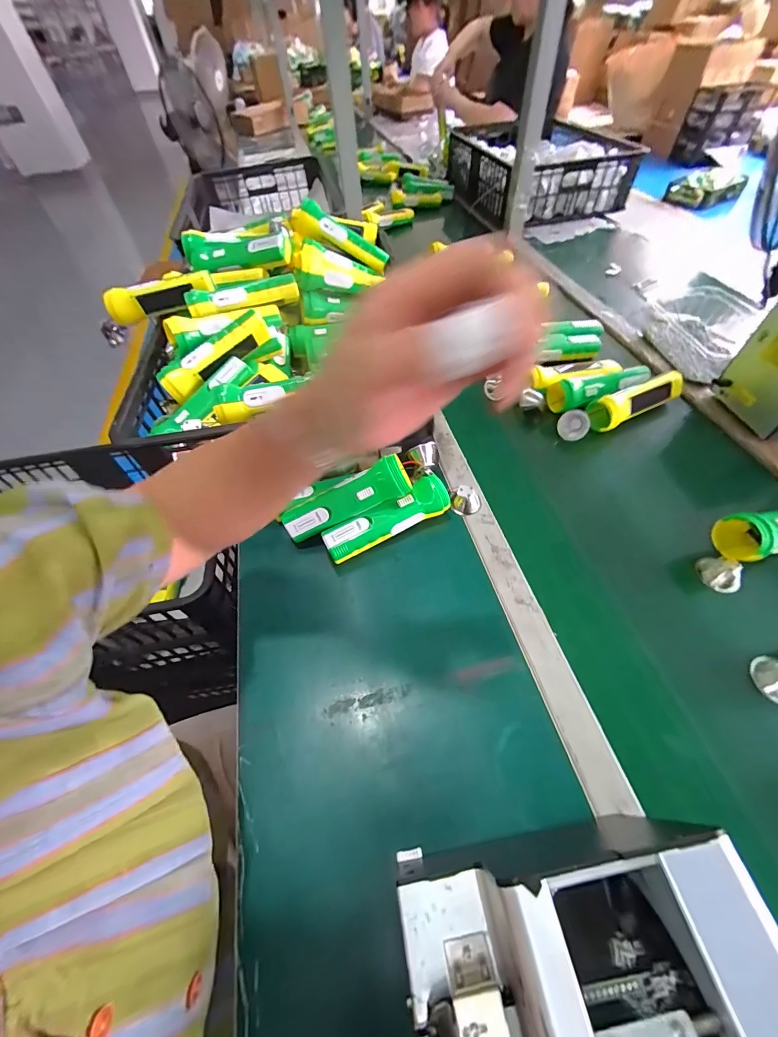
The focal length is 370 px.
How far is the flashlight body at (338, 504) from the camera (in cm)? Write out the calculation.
Edges: (284, 529), (404, 469)
Actual size ≈ 16.9 cm
Size in the image = √((404 - 284)² + (529 - 469)²) = 134 px
Distance = focal length · actual size / size in the image = 370 · 16.9 / 134 = 46.7 cm
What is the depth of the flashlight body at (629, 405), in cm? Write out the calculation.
Edges: (589, 422), (682, 376)
Actual size ≈ 16.1 cm
Size in the image = √((682 - 589)² + (422 - 376)²) = 104 px
Distance = focal length · actual size / size in the image = 370 · 16.1 / 104 = 57.3 cm
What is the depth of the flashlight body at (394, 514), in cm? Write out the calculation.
Edges: (326, 548), (447, 487)
Actual size ≈ 17.1 cm
Size in the image = √((447 - 326)² + (548 - 487)²) = 136 px
Distance = focal length · actual size / size in the image = 370 · 17.1 / 136 = 46.5 cm
